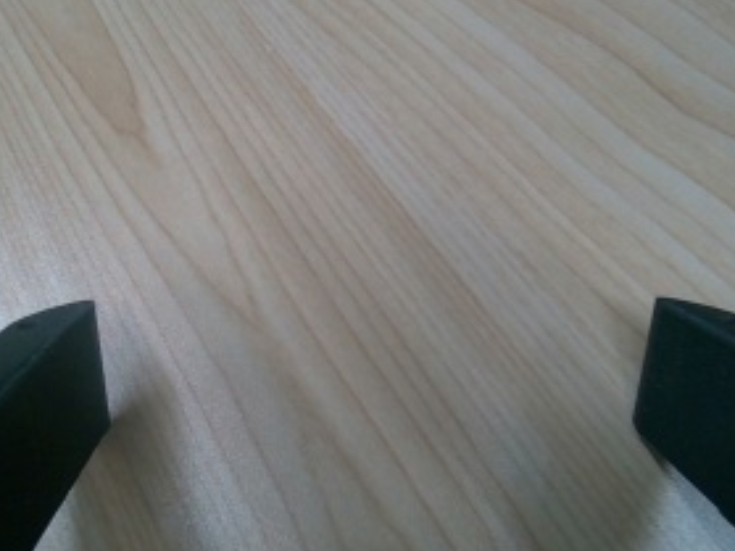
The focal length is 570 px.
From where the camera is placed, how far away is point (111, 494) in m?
0.090

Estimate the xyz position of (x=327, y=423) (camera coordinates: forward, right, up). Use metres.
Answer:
(0.123, -0.009, -0.032)

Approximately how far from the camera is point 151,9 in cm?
18.2

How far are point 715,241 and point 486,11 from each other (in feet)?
0.333

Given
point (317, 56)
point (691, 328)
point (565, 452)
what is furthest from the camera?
point (317, 56)

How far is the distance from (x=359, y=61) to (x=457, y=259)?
0.243 ft

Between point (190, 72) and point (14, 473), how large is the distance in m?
0.136

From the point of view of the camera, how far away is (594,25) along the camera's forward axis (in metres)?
0.196

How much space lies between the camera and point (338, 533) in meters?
0.112

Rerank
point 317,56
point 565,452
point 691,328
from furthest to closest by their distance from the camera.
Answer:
point 317,56
point 565,452
point 691,328

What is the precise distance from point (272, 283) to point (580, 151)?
0.096 meters

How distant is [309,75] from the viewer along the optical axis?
17.3 cm

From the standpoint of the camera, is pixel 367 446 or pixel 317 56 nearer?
pixel 367 446

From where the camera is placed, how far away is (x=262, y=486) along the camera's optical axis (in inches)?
4.53

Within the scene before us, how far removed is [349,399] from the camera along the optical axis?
0.413 ft

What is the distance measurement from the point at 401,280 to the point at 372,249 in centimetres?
1.1

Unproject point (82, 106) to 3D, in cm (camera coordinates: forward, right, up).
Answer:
(15.9, -8.2, 4.9)

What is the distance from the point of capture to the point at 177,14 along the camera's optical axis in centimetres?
18.1

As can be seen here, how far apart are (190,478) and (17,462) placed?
55mm

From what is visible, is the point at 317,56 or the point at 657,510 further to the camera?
the point at 317,56

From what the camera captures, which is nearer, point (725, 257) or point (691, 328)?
point (691, 328)

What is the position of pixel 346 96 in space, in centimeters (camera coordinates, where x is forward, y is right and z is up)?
(17.0, -0.7, 5.3)

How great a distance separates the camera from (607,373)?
13.5 cm
